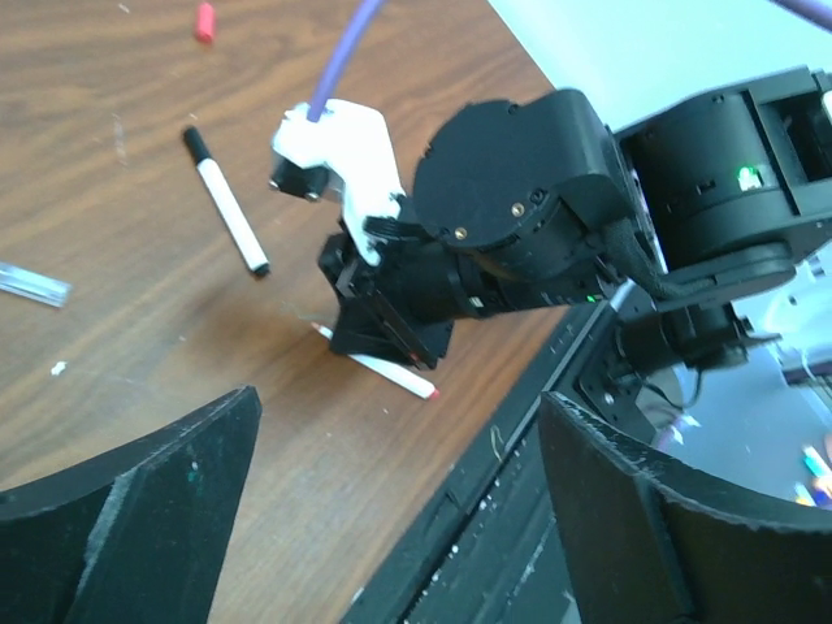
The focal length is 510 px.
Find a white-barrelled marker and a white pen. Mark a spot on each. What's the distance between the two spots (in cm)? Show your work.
White-barrelled marker: pixel (209, 169), depth ~ 36.6 cm
White pen: pixel (420, 389), depth ~ 40.5 cm
Offset across the image ~ 22.5 cm
Depth offset = 40.5 - 36.6 = 3.9 cm
Distance = sqrt(offset across the image**2 + depth offset**2) = sqrt(22.5**2 + 3.9**2) = 22.8 cm
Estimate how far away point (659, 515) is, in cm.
7.4
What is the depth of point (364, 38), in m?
0.511
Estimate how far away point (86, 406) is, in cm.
28.7
